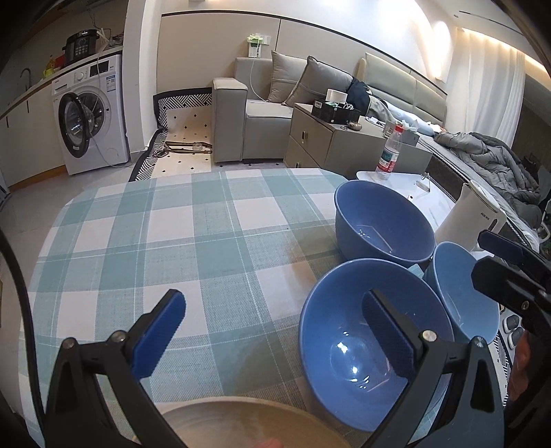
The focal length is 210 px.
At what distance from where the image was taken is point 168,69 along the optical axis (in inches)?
49.69

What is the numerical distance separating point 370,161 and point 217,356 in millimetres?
897

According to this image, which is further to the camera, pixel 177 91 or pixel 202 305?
pixel 177 91

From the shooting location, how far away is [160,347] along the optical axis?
74 millimetres

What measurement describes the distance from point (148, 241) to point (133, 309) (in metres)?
0.11

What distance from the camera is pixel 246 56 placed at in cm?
137.9

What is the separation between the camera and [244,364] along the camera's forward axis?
0.610 feet

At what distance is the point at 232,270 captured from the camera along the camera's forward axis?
0.887 feet

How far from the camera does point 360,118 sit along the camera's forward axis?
0.98m

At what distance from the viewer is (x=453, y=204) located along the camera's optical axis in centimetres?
77.2

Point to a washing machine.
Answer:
(90,114)

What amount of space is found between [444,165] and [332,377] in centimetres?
162.8

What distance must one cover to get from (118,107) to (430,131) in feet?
9.62

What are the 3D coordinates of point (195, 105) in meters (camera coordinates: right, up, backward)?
(-0.713, 1.123, -1.585)

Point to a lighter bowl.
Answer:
(458,296)

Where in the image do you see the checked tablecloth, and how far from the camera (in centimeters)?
[172,241], 28.7 centimeters

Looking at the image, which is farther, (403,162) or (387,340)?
(403,162)

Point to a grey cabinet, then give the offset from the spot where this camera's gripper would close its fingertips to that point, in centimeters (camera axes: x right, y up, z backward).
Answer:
(320, 145), offset (19.2, 38.1, -68.1)

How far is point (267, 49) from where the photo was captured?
1361 mm

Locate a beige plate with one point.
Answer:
[224, 420]

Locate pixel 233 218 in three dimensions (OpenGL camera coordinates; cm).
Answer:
(-6.6, 1.7, -34.0)

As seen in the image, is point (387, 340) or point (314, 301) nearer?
point (387, 340)

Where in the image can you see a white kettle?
(472, 216)
